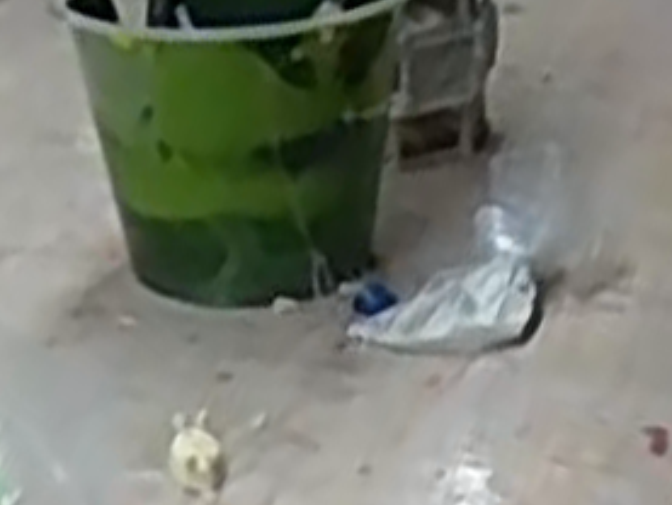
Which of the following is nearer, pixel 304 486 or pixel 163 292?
pixel 304 486

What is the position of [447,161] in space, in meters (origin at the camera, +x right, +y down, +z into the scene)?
(0.058, -0.048, 0.990)

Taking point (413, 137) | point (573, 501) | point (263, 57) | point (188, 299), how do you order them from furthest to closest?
point (413, 137) > point (188, 299) > point (263, 57) > point (573, 501)

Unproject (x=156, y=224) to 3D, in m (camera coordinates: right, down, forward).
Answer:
(-0.080, -0.012, 0.845)

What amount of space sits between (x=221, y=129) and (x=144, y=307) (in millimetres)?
104

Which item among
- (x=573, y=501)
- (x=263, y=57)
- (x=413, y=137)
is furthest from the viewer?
(x=413, y=137)

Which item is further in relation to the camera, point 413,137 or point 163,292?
point 413,137

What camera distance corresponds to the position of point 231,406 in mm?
759

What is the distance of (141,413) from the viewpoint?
2.474 feet

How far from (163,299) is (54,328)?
0.055 m

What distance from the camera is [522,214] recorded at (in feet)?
2.828

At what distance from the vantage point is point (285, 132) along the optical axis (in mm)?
788

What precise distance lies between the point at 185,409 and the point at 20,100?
0.429m

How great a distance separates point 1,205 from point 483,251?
0.860 feet

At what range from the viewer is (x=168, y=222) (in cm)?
83.9

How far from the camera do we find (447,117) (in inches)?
39.35

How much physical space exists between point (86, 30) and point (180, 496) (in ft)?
0.728

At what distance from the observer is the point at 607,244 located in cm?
87.6

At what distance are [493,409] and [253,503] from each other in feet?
0.388

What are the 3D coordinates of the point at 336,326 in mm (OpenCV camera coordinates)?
(0, 32, 821)

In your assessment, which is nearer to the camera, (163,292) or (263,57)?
(263,57)

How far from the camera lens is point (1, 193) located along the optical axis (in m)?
0.980

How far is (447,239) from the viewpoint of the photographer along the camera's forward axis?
91.1cm
